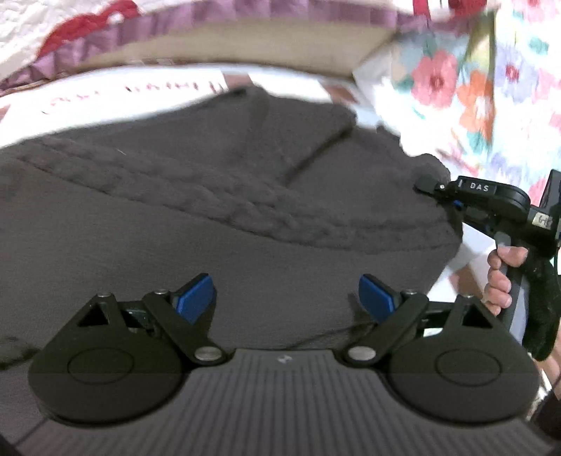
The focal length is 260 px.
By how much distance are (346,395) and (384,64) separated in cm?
60.4

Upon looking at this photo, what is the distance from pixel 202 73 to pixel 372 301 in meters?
0.423

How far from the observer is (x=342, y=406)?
0.044 metres

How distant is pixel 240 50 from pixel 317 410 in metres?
0.461

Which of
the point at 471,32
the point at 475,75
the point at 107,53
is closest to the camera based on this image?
the point at 107,53

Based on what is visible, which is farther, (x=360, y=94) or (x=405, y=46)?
(x=360, y=94)

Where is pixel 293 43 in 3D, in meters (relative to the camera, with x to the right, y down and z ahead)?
(0.015, -0.301, 0.381)

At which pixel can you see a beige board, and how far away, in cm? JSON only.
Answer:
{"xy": [224, 42], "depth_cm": 34.4}

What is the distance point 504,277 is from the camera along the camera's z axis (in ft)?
0.655

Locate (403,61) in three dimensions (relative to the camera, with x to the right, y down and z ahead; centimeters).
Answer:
(26.2, -34.5, 46.3)

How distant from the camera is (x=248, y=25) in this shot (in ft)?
1.079

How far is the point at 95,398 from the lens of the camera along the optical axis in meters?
0.036

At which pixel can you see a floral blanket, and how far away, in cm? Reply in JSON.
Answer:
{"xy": [484, 80], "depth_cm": 44.0}

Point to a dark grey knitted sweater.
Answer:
[217, 196]

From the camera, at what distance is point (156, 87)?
1.063ft

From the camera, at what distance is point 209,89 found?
35.5cm

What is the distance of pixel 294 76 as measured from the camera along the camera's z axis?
1.485 ft

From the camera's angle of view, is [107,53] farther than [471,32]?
No

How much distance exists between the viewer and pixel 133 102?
0.290 metres

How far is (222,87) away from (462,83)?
0.569m
